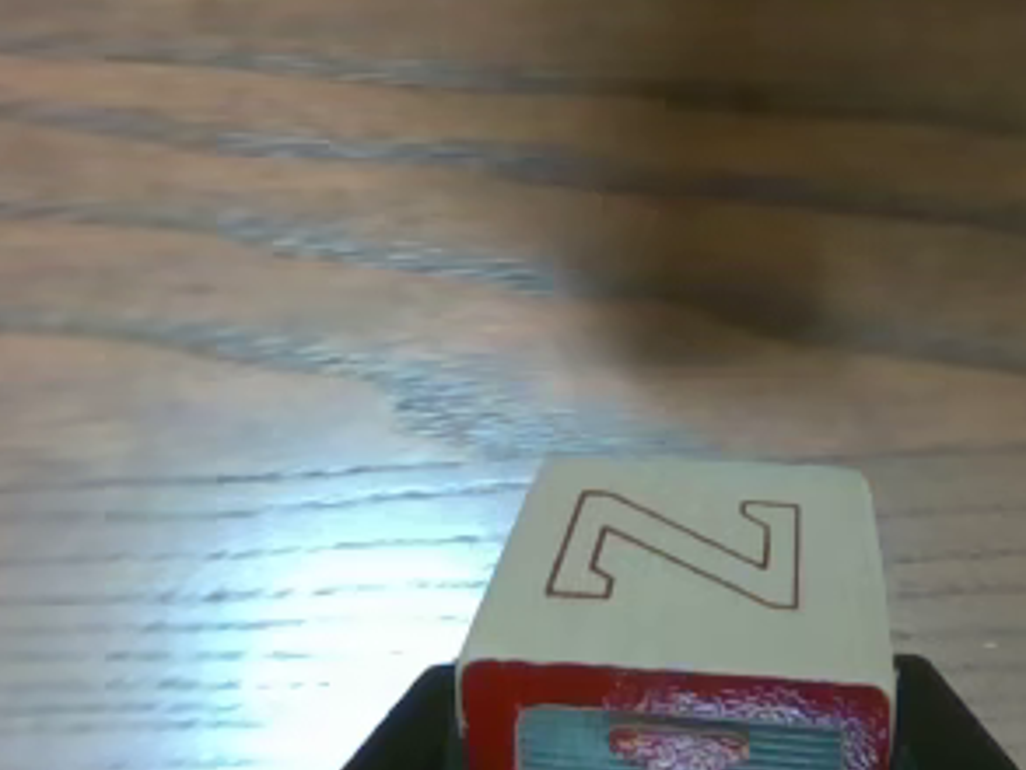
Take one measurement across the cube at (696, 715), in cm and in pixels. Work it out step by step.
True span ≈ 2.9 cm
Opposite edges: (460, 715), (891, 715)
Span in the image = 891 - 460 = 431 px
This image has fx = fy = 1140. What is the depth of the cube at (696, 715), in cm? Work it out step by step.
Distance from the camera = focal length · true span / span in the image = 1140 · 2.9 / 431 = 7.7 cm
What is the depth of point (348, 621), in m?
0.153
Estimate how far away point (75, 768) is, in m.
0.156
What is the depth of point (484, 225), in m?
0.145
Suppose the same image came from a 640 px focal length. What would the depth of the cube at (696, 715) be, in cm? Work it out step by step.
Distance from the camera = focal length · true span / span in the image = 640 · 2.9 / 431 = 4.3 cm
